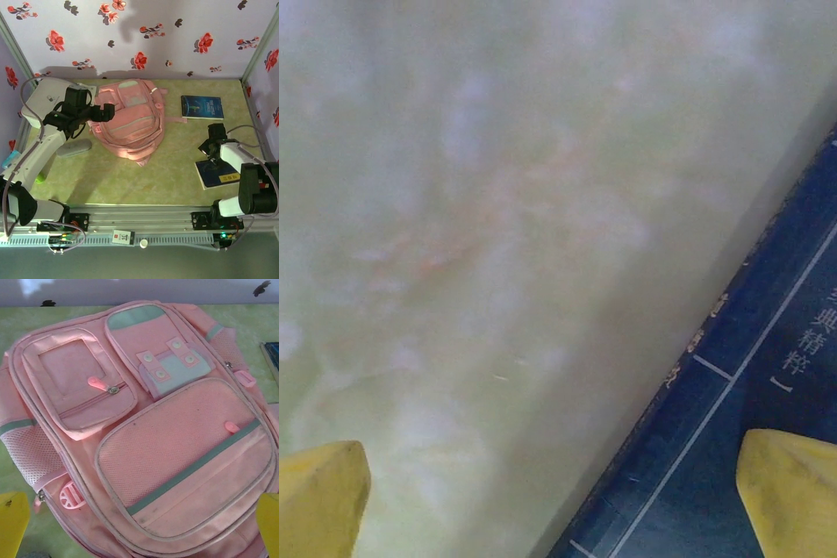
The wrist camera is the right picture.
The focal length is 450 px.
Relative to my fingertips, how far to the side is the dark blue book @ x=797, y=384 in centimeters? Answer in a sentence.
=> The side offset from the fingertips to the dark blue book @ x=797, y=384 works out to 4.9 cm right.
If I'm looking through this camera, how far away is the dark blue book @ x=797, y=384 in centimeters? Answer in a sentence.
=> From the lens, the dark blue book @ x=797, y=384 is about 8.9 cm away.
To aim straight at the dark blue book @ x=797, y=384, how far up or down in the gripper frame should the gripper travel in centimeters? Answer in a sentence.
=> In the tool frame, the up-or-down offset from the tool line to the dark blue book @ x=797, y=384 is 1.6 cm up.
